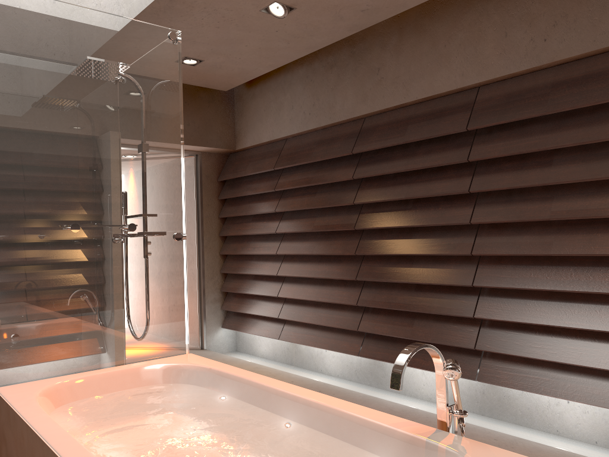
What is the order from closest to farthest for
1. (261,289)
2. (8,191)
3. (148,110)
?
(8,191)
(148,110)
(261,289)

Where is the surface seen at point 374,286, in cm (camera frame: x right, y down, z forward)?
(52, 43, 389)

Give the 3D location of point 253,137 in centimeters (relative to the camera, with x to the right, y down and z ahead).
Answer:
(-49, -87, 508)

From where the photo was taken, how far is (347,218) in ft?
13.3

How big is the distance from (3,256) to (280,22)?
7.27 ft

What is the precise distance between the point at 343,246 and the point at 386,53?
1.45m

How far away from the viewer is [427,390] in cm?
366

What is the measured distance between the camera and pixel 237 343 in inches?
217

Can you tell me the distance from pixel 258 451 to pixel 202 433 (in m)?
0.27

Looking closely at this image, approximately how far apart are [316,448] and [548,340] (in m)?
1.78

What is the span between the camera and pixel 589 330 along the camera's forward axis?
2.68 meters

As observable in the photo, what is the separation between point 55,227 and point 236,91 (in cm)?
326

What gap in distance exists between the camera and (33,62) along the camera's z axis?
233cm

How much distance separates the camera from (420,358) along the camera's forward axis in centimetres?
352

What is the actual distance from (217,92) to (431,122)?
2524mm

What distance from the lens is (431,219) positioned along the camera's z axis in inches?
135

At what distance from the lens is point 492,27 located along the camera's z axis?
3146 mm

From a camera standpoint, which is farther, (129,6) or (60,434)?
(129,6)

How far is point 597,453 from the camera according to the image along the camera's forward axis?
2.72 m

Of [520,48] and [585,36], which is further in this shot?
[520,48]

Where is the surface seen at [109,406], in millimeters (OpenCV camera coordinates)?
(-798, 728, 2154)

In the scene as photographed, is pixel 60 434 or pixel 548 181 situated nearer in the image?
pixel 60 434

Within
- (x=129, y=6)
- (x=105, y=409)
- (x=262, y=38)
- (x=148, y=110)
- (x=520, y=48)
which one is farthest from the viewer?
(x=262, y=38)
